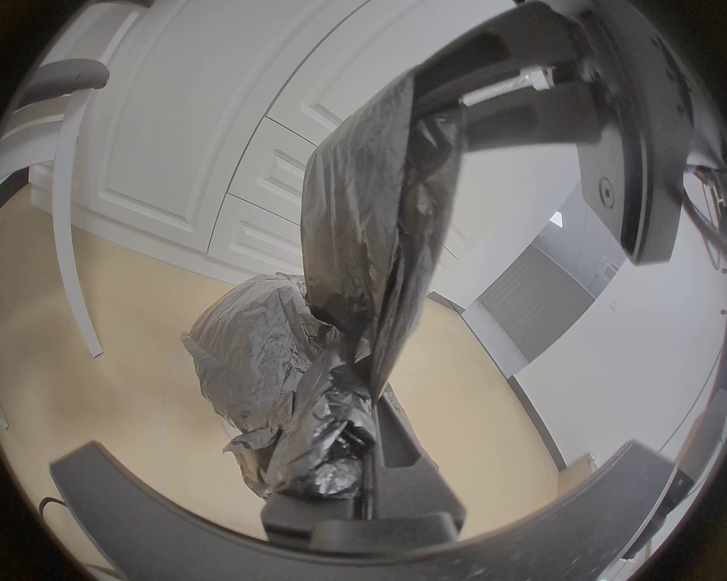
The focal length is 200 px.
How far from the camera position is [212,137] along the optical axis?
0.876 feet

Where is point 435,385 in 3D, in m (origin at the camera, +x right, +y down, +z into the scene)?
(0.332, 0.433, 0.817)

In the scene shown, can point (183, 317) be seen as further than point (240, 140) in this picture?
Yes

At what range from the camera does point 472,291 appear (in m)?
2.055

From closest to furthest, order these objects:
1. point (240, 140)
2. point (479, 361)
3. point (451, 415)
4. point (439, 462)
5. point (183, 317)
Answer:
point (240, 140), point (183, 317), point (439, 462), point (451, 415), point (479, 361)

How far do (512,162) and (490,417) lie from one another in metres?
1.271

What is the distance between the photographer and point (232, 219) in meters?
0.399

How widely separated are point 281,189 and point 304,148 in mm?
105

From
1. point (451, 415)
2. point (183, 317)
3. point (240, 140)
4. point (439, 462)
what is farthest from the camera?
point (451, 415)

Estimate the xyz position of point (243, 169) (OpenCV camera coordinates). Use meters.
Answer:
(-0.254, -0.259, 0.337)

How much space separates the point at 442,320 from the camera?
160.2 cm

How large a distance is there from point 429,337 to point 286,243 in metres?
1.002

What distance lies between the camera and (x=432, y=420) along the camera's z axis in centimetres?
63.2

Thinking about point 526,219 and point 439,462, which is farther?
point 526,219

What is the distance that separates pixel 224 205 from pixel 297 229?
0.188m

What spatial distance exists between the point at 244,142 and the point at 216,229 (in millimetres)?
215

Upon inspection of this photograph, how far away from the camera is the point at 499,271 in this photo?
1993mm

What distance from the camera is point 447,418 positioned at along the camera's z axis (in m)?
0.693

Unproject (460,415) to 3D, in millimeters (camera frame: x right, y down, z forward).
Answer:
(453, 577, 756)

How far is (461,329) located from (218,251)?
1974 mm

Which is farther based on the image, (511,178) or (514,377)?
(514,377)

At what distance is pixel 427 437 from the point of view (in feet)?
1.808

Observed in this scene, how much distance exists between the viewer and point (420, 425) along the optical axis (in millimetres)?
578
